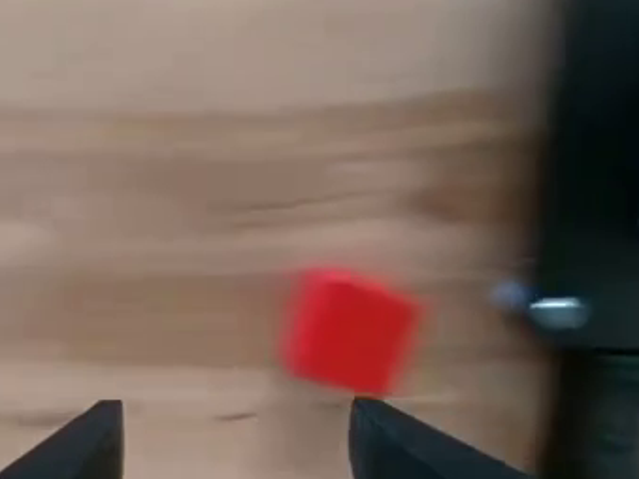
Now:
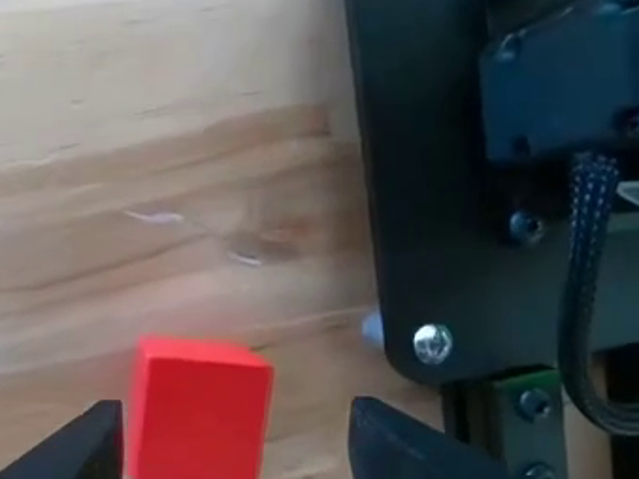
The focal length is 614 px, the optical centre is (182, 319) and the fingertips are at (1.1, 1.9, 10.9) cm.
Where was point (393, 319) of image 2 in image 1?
[538, 286]
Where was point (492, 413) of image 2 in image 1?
[599, 383]
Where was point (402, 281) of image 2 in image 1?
[552, 256]
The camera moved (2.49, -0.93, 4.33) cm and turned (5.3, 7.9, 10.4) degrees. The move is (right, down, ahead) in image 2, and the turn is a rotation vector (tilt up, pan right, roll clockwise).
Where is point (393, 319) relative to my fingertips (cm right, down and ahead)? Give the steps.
Same point in image 1: (538, 286)
Lens distortion: small, but the point shifts too little to triangulate reliably
Depth by eye: about 15.7 cm
Right of the camera = (x - centre x) * depth / focal length = (393 - 182) * 15.7 / 614 = 5.4 cm
Down from the camera = (y - centre y) * depth / focal length = (319 - 319) * 15.7 / 614 = 0.0 cm
Offset = (right, down, depth) - fingertips = (5.4, 0.0, 15.7) - (1.1, 1.9, 10.9) = (4.3, -1.9, 4.8) cm
Between the fingers? no
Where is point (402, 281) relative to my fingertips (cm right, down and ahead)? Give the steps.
Same point in image 1: (552, 256)
Lens distortion: small, but the point shifts too little to triangulate reliably
Depth by eye: about 15.6 cm
Right of the camera = (x - centre x) * depth / focal length = (402 - 182) * 15.6 / 614 = 5.6 cm
Down from the camera = (y - centre y) * depth / focal length = (281 - 319) * 15.6 / 614 = -1.0 cm
Offset = (right, down, depth) - fingertips = (5.6, -1.0, 15.6) - (1.1, 1.9, 10.9) = (4.5, -2.9, 4.7) cm
Between the fingers? no
